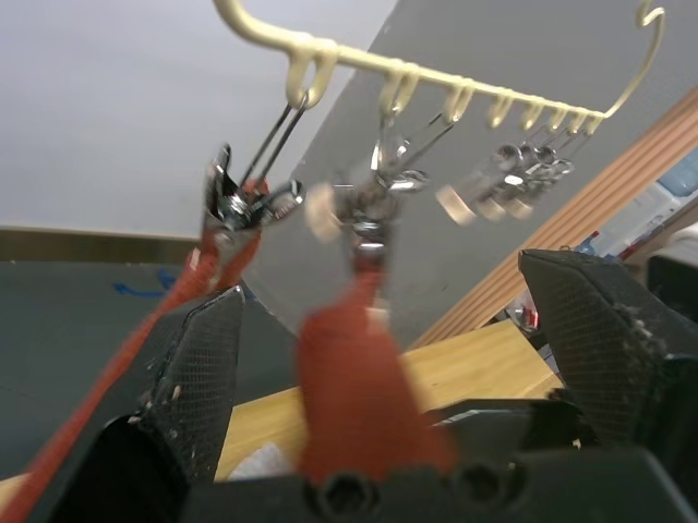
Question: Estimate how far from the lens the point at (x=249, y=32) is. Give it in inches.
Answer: about 4.2 in

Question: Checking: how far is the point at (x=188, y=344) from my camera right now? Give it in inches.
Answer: about 2.9 in

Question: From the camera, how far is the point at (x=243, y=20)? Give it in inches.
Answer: about 4.1 in

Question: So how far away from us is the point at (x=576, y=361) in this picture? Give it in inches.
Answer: about 3.3 in

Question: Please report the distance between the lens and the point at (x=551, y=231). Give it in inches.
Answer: about 20.0 in

